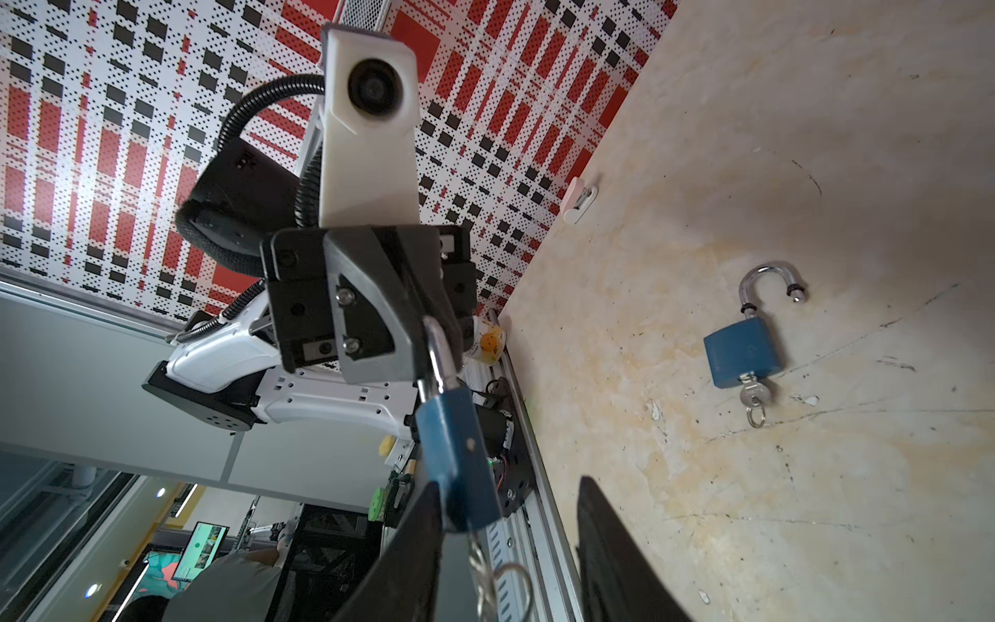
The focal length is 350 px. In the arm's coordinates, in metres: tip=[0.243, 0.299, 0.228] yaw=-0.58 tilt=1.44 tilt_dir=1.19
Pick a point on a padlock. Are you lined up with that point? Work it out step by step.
Padlock: at (741, 351)
Going straight down, the gripper lands at: (500, 503)
Gap right in the image ≈ 0.023 m
Gap up in the image ≈ 0.135 m
Image right, in the arm's axes = (cos(yaw), sin(yaw)) = (cos(-0.58), sin(-0.58)) = (0.836, -0.548)
Image up, in the arm's axes = (-sin(yaw), cos(yaw)) = (0.548, 0.836)
Move = gap right * image right + gap up * image up = 0.023 * (0.836, -0.548) + 0.135 * (0.548, 0.836) = (0.093, 0.100) m
Goal = tip + move = (0.243, 0.299) + (0.093, 0.100) = (0.336, 0.399) m
Length of the move = sqrt(0.093^2 + 0.100^2) = 0.137 m
Lined up (within 0.02 m)? 0.137 >= 0.02, so no
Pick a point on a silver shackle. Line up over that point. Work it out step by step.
Silver shackle: at (775, 266)
Going straight down, the gripper lands at: (500, 503)
Gap right in the image ≈ 0.074 m
Gap up in the image ≈ 0.183 m
Image right, in the arm's axes = (cos(yaw), sin(yaw)) = (cos(-0.58), sin(-0.58)) = (0.836, -0.548)
Image up, in the arm's axes = (-sin(yaw), cos(yaw)) = (0.548, 0.836)
Move = gap right * image right + gap up * image up = 0.074 * (0.836, -0.548) + 0.183 * (0.548, 0.836) = (0.162, 0.112) m
Goal = tip + move = (0.243, 0.299) + (0.162, 0.112) = (0.405, 0.411) m
Length of the move = sqrt(0.162^2 + 0.112^2) = 0.197 m
Lined up to begin with (within 0.02 m)? 0.197 >= 0.02, so no
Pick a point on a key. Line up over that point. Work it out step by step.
Key: at (754, 396)
Going straight down, the gripper lands at: (500, 503)
Gap right in the image ≈ 0.012 m
Gap up in the image ≈ 0.107 m
Image right, in the arm's axes = (cos(yaw), sin(yaw)) = (cos(-0.58), sin(-0.58)) = (0.836, -0.548)
Image up, in the arm's axes = (-sin(yaw), cos(yaw)) = (0.548, 0.836)
Move = gap right * image right + gap up * image up = 0.012 * (0.836, -0.548) + 0.107 * (0.548, 0.836) = (0.069, 0.083) m
Goal = tip + move = (0.243, 0.299) + (0.069, 0.083) = (0.312, 0.382) m
Length of the move = sqrt(0.069^2 + 0.083^2) = 0.108 m
Lined up to begin with (within 0.02 m)? 0.108 >= 0.02, so no
